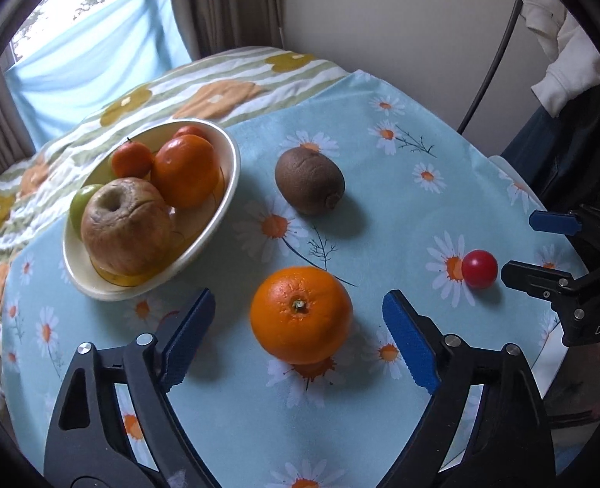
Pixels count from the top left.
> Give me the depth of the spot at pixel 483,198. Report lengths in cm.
20.0 cm
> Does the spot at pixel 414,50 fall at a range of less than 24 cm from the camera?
No
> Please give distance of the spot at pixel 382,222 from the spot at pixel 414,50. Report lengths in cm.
76.8 cm
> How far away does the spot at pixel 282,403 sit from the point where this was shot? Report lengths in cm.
12.8 cm
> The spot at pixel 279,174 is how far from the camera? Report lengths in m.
0.183 m
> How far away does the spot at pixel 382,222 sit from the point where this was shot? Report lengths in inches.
7.4 in
